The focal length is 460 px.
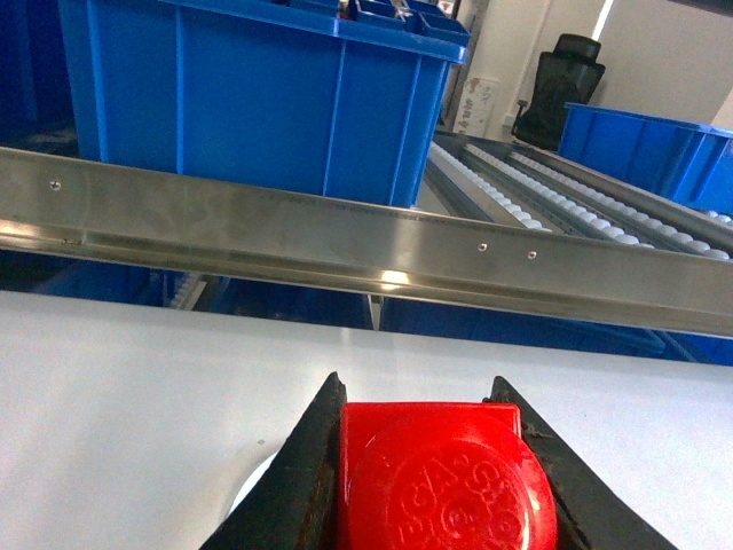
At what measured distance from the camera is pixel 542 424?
0.078 metres

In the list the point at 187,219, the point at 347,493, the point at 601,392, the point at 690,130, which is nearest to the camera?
the point at 347,493

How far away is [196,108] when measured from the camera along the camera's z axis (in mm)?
395

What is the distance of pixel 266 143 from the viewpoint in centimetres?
41.4

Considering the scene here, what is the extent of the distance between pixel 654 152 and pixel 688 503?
0.779 meters

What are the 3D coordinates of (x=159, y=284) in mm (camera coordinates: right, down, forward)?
(-492, -2, 1052)

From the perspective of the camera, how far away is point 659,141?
3.177 ft

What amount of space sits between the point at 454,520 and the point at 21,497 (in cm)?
41.0

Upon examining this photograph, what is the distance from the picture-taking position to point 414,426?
0.232ft

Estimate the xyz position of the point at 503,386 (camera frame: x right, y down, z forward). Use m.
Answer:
(0.034, 0.026, 0.119)

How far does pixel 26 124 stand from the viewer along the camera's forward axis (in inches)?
19.37

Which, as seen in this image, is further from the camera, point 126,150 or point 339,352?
point 339,352

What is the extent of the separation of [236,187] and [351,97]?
0.432 ft

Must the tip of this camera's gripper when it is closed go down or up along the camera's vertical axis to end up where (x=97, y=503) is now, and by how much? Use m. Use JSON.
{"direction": "down", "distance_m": 0.143}

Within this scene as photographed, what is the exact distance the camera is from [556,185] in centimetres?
100.4

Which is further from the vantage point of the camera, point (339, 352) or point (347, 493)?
point (339, 352)

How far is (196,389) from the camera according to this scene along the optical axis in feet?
1.464

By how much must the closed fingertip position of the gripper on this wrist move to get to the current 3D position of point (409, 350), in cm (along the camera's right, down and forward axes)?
(3.5, 5.6, 45.8)

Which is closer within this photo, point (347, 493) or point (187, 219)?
point (347, 493)

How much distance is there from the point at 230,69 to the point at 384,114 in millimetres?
136

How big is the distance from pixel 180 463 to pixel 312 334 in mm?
206

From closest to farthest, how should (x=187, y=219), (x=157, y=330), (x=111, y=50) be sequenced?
1. (x=111, y=50)
2. (x=187, y=219)
3. (x=157, y=330)

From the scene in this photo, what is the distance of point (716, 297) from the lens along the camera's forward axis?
0.538 m

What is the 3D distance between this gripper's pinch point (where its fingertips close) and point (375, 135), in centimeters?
35.7

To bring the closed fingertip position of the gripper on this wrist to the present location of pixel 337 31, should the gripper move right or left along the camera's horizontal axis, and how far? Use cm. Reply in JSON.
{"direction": "left", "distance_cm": 3.8}

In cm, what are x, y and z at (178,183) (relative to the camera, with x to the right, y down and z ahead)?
(-17.7, -9.3, 41.4)

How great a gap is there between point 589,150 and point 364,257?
934 millimetres
